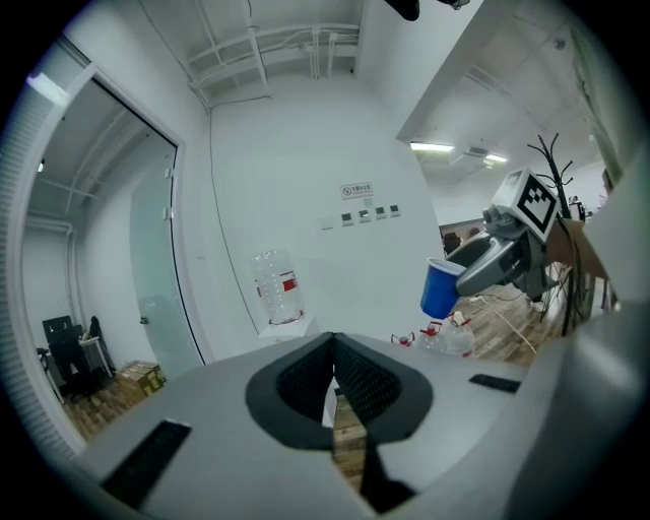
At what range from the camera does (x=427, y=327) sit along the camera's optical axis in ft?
3.444

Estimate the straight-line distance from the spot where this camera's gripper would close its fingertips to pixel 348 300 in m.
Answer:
1.046

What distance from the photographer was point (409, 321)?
3.745ft

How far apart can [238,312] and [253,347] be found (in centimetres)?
31.4

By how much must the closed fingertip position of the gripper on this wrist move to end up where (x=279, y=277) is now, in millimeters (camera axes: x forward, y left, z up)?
(719, 269, -50)

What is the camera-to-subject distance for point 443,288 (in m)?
0.171

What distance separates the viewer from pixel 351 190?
1.114m

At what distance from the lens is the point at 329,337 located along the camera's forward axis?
0.336ft

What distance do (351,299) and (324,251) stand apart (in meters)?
0.410

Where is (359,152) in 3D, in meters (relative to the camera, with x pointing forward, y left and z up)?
(1.117, -0.272, 0.894)

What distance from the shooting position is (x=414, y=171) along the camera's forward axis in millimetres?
1147

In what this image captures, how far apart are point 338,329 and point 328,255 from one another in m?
0.572

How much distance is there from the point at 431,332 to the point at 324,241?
1.074 m

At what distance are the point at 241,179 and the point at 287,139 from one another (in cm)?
51.7

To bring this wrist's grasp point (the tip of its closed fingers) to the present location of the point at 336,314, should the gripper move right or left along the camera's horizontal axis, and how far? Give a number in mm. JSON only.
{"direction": "right", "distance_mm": 68}

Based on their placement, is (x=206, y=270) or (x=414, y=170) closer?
(x=206, y=270)

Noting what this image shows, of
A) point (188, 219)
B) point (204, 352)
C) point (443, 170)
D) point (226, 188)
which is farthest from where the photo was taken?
point (443, 170)

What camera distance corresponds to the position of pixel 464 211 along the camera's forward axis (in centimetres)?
346.6

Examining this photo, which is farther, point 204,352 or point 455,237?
point 455,237

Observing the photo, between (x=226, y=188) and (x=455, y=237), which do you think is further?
(x=455, y=237)

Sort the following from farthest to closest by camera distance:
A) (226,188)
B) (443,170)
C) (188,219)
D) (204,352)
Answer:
(443,170), (226,188), (188,219), (204,352)

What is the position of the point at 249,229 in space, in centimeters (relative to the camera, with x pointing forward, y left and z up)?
(106.6, 57.9, 22.8)

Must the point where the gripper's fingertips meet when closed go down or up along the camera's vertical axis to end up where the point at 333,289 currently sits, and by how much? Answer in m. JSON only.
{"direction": "down", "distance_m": 0.172}

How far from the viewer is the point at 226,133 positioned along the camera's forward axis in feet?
3.439

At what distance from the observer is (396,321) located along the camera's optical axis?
113.5cm

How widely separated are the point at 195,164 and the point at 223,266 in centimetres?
101.3

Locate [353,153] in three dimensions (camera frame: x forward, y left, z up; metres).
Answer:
(1.114, -0.227, 0.878)
